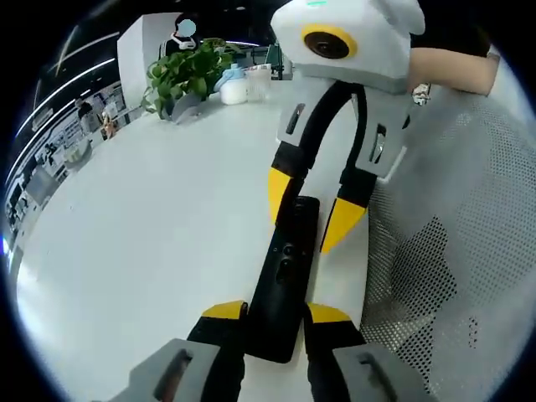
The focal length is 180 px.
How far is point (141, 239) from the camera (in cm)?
15.9
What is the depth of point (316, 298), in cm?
12.7
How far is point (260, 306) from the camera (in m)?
0.106
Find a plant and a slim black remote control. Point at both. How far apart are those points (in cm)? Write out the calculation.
Plant: pixel (166, 85), depth ≈ 36.1 cm
Slim black remote control: pixel (276, 307), depth ≈ 10.4 cm
Gap across the image ≈ 59.5 cm
Depth gap = 36.1 - 10.4 = 25.7 cm
Distance = √(gap across the image² + depth gap²) = √(59.5² + 25.7²) = 64.8 cm
